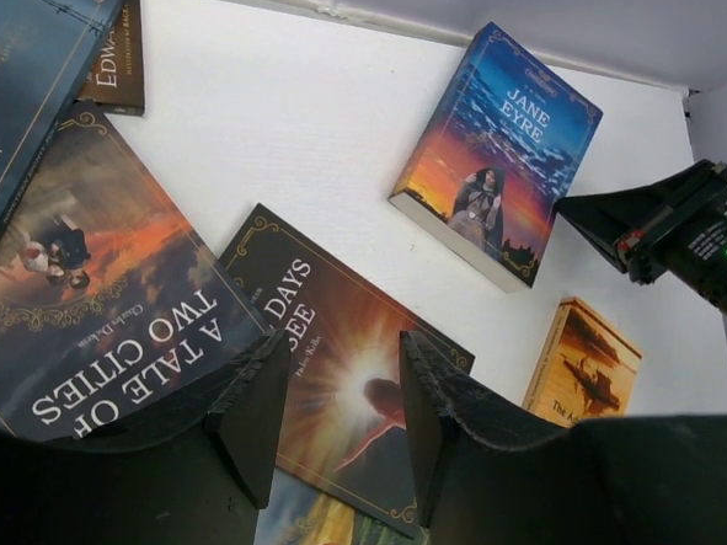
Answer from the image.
The z-distance from the camera to pixel (308, 449) is three hundred nine millimetres.
Taking depth into account, pixel (53, 46) and pixel (76, 166) are sixty-eight millimetres apart.
Measured from the camera, pixel (140, 143) is three hundred nineteen millimetres away.
In this photo, of pixel (399, 487) and pixel (76, 166), the one closer to the camera is pixel (76, 166).
By my estimate, pixel (420, 273) is four hundred three millimetres from the camera.
The range from the camera to pixel (53, 46) is two hundred seventy-five millimetres.
The distance between the lens and pixel (562, 58) is five hundred forty-one millimetres.
